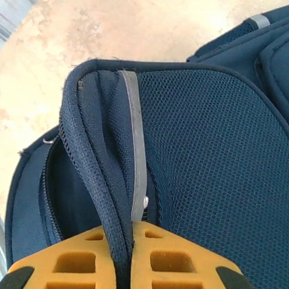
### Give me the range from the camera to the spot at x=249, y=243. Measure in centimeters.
14.2 cm.

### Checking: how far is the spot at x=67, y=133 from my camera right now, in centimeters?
7.6 cm.

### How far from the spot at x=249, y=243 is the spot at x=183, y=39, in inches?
12.4 in.

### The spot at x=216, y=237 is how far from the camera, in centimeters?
13.5 cm.

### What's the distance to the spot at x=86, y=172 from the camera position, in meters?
0.071 m.

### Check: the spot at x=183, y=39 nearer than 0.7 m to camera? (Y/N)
Y.

